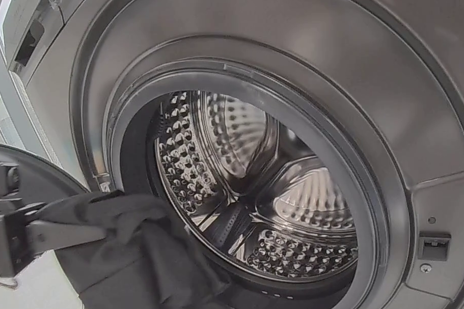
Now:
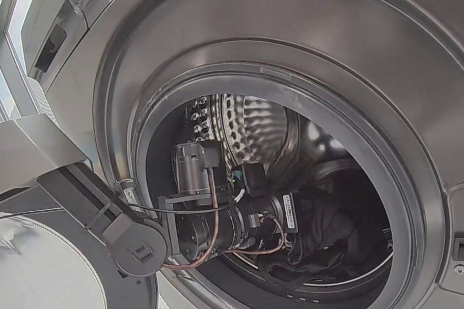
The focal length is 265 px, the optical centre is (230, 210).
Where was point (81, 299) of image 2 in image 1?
[58, 293]
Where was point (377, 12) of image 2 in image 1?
[336, 8]
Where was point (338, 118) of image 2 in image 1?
[299, 115]
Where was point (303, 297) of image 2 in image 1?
[277, 293]
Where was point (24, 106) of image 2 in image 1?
[10, 99]
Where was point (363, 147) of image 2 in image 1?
[324, 144]
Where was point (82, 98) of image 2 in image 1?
[59, 93]
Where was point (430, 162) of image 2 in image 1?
[393, 159]
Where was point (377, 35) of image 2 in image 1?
[337, 31]
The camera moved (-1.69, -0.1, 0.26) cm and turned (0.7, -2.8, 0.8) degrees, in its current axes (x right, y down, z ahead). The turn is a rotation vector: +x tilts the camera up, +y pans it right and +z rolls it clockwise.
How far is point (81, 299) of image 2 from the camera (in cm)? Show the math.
Same point in image 1: (58, 293)
Lens distortion: too large to triangulate
Estimated depth ≈ 36.6 cm
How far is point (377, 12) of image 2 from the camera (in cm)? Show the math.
Same point in image 1: (336, 8)
Lens distortion: too large to triangulate
Estimated depth ≈ 10.5 cm
